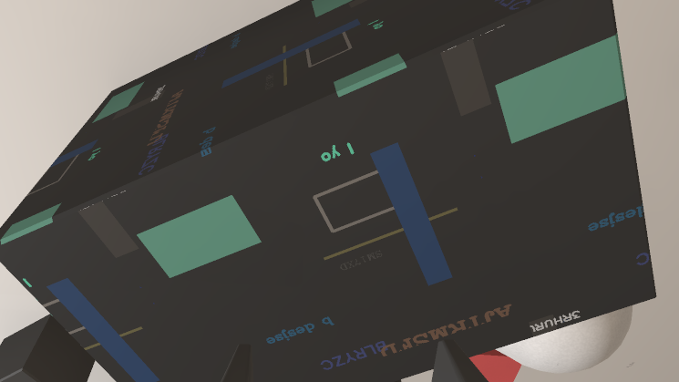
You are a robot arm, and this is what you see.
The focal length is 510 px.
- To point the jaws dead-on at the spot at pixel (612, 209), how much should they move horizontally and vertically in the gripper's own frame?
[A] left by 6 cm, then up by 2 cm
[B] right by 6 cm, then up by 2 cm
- B
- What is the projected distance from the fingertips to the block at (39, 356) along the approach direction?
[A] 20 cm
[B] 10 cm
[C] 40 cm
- B
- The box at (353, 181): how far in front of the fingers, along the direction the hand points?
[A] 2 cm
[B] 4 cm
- A
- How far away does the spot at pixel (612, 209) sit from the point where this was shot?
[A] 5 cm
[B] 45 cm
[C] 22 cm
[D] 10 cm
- D
